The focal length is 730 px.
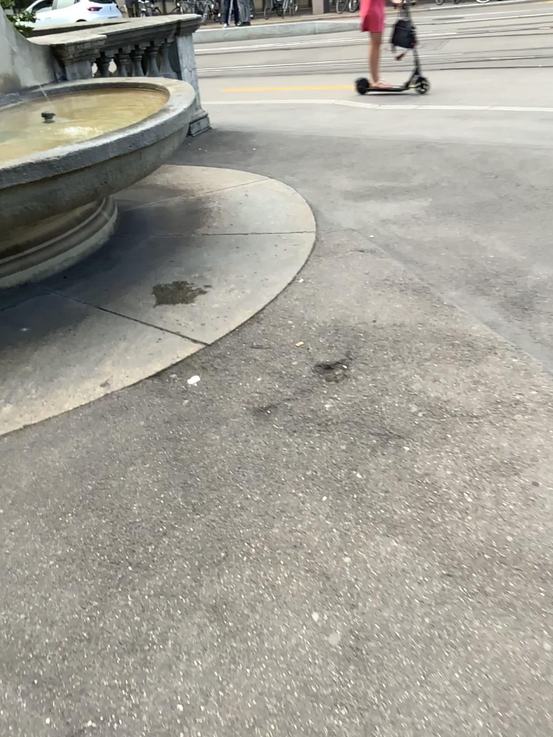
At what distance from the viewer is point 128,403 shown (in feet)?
9.39

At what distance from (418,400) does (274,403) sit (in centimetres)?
54

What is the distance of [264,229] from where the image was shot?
14.8ft

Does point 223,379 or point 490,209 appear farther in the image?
point 490,209

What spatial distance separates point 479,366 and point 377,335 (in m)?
0.50

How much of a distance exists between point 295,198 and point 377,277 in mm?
1360

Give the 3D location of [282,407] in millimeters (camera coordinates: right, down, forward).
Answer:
(21, 146, 2786)

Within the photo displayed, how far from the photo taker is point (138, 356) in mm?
3187

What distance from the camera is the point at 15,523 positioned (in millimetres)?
2275

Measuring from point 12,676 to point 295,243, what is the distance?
2998 millimetres

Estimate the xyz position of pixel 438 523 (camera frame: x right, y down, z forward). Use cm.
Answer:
(48, 46, 217)

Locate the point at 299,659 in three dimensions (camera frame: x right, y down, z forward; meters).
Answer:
(0.05, 0.70, 1.79)

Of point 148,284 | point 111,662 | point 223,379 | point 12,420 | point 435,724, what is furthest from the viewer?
point 148,284

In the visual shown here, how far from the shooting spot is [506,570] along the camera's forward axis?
1995 mm

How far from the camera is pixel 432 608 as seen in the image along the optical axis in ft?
6.25

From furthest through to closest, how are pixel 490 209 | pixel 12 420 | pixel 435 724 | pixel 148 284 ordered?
pixel 490 209 > pixel 148 284 > pixel 12 420 > pixel 435 724

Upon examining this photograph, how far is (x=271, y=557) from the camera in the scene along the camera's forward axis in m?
2.10

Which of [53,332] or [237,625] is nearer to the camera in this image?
[237,625]

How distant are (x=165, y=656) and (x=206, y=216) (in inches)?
133

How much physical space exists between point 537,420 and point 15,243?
2742 mm

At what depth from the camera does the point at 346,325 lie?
3354 millimetres

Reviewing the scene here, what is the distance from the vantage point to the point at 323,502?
229 centimetres

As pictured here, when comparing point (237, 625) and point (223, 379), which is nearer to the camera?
point (237, 625)
